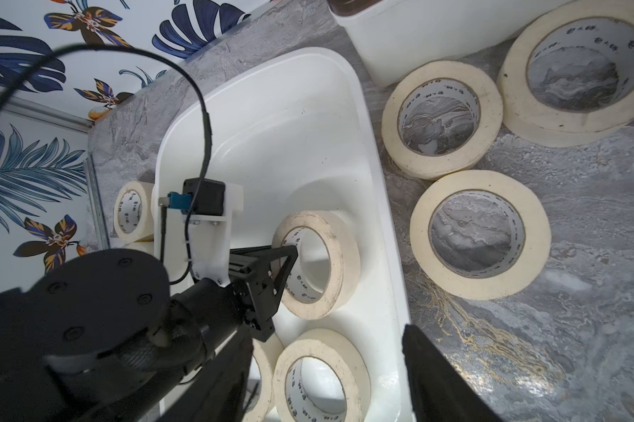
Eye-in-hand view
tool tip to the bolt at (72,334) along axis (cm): 1.9
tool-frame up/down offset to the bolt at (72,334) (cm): down by 2.4
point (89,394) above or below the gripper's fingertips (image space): below
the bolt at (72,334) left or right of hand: left
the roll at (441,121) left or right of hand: right
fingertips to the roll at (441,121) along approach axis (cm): 23.6
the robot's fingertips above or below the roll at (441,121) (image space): below
